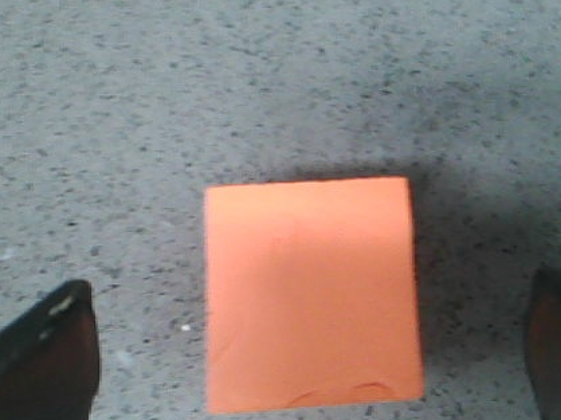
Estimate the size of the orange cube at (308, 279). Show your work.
True size ~ 6.0 cm
Edges: (303, 182), (315, 403)
Size in pixels = sqrt((315 - 303)**2 + (403 - 182)**2) = 221 px
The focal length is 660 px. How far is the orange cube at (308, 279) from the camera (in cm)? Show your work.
Distance = focal length * true size / size in pixels = 660 * 6.0 / 221 = 17.9 cm
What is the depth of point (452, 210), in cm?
25.4
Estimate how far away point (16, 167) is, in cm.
25.3
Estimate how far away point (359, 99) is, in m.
0.264
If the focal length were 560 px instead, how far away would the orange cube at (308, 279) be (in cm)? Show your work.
Distance = focal length * true size / size in pixels = 560 * 6.0 / 221 = 15.2 cm
